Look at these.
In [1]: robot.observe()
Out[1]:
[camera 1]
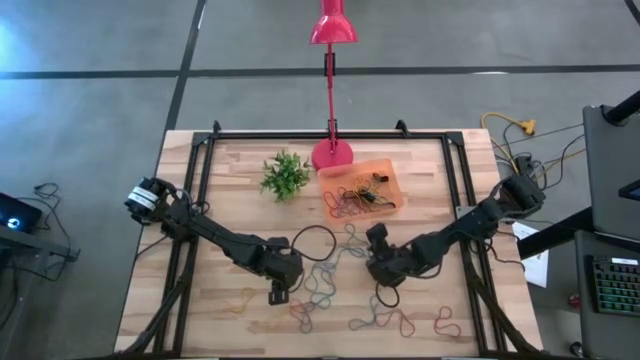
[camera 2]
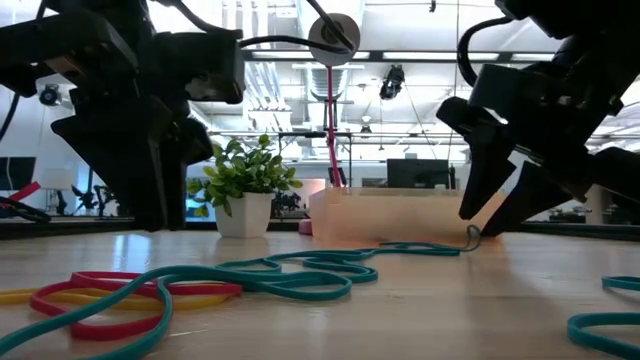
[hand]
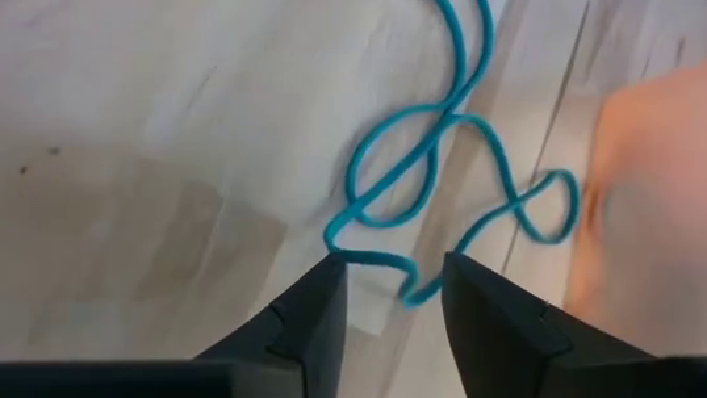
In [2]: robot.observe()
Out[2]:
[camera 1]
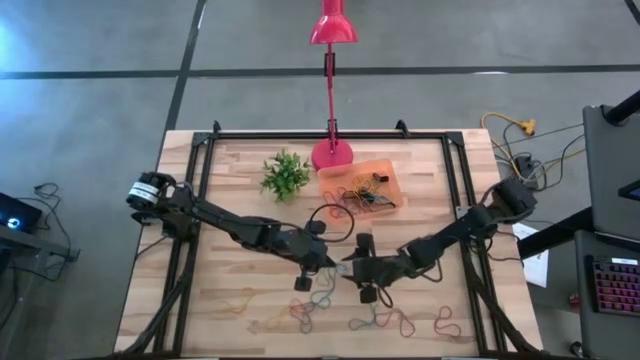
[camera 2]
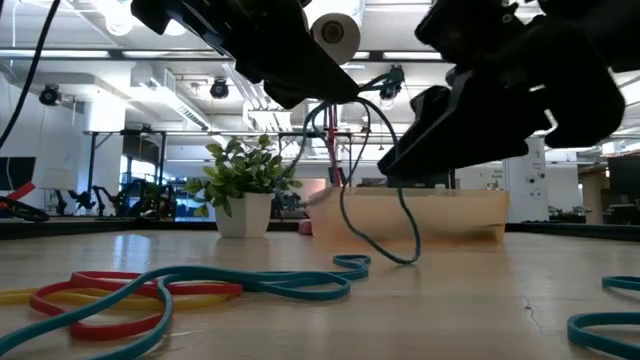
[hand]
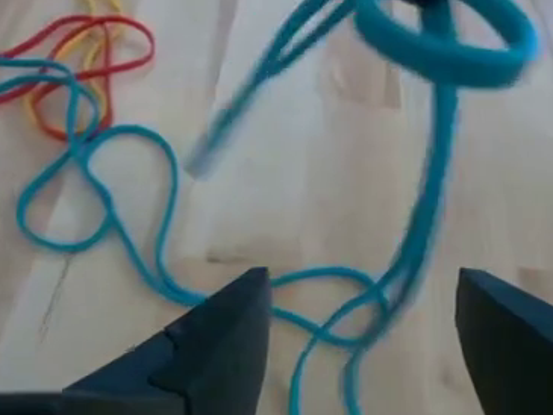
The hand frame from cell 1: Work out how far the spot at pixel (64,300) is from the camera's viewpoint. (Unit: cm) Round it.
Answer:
Approx. 9 centimetres
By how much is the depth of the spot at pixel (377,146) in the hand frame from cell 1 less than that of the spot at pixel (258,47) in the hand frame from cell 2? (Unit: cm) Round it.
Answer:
11 centimetres
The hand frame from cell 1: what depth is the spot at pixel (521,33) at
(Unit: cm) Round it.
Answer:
Approx. 17 centimetres
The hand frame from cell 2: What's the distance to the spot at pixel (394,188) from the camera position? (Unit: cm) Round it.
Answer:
Approx. 21 centimetres
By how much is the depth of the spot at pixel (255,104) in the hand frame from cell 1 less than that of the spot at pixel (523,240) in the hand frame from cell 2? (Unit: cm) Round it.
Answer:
9 centimetres
